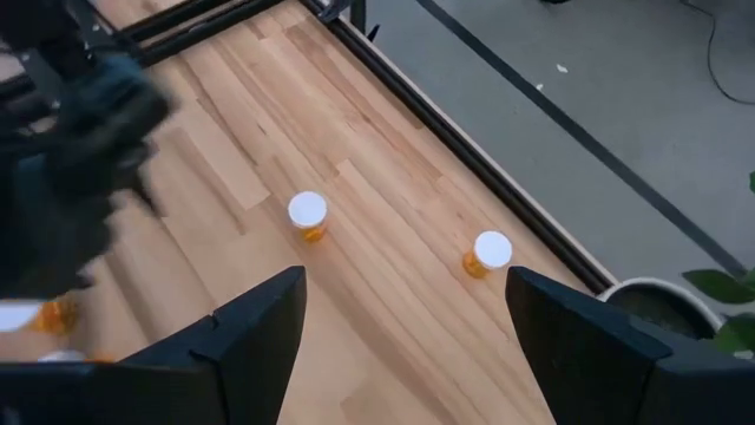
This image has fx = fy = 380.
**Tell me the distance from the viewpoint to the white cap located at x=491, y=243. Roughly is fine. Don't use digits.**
Forty-five centimetres.

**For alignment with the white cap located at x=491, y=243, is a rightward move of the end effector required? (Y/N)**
Y.

